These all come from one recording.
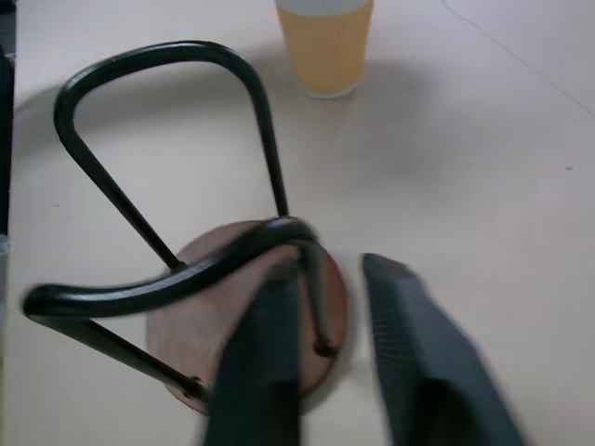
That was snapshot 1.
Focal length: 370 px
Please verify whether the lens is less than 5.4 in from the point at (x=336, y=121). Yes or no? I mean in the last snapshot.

No.

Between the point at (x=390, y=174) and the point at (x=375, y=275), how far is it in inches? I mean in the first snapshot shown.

6.5

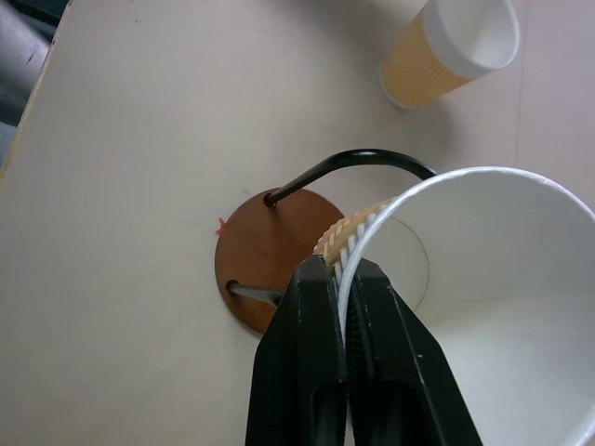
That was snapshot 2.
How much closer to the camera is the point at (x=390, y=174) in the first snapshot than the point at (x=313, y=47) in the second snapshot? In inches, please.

2.2

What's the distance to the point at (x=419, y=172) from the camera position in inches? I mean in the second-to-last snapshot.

9.4

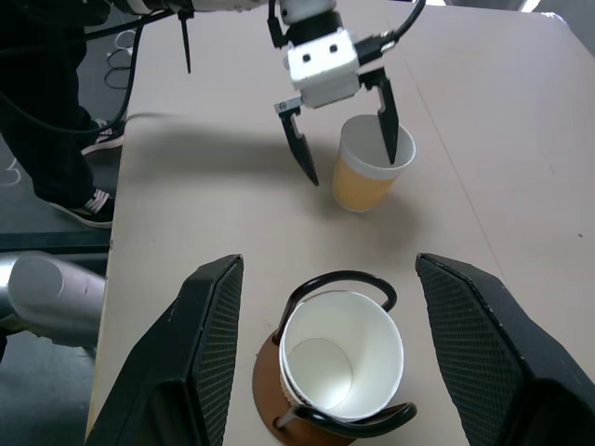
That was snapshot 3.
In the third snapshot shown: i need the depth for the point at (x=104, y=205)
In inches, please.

43.4

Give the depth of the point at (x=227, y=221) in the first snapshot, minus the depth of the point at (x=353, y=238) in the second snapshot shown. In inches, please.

6.0

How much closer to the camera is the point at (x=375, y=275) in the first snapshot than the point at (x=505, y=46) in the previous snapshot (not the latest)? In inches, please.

6.6

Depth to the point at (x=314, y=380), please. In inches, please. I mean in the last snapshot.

11.5

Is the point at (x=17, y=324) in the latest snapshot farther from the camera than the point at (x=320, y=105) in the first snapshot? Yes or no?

Yes.

